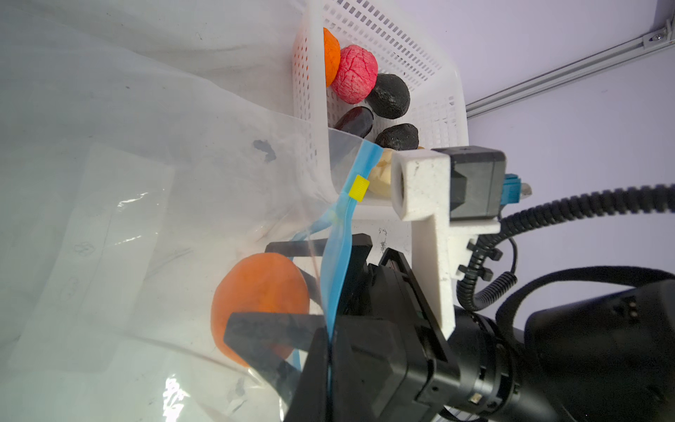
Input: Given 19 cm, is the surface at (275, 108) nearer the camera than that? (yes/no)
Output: no
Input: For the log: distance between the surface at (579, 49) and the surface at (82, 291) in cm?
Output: approximately 87 cm
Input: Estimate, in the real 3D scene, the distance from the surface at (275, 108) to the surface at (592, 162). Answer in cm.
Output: approximately 69 cm
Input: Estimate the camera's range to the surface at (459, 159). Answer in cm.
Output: approximately 11 cm
